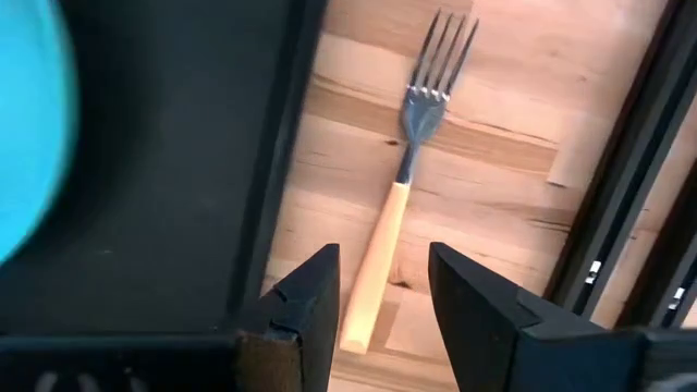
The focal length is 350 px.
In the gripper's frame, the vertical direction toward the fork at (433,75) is up.
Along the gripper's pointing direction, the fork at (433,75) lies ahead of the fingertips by 111mm.
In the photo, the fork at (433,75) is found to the right of the gripper.
